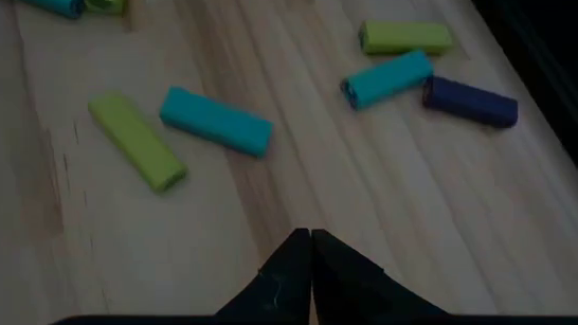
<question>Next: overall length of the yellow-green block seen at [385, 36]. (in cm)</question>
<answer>8.1 centimeters</answer>
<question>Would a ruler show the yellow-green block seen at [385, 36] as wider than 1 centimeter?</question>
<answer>yes</answer>
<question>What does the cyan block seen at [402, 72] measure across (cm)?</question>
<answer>2.5 centimeters</answer>
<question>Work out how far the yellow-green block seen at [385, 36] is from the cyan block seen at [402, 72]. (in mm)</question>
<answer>35 millimeters</answer>
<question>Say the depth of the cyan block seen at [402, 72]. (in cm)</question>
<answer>27.2 centimeters</answer>
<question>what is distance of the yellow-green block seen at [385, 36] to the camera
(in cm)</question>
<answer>28.1 centimeters</answer>
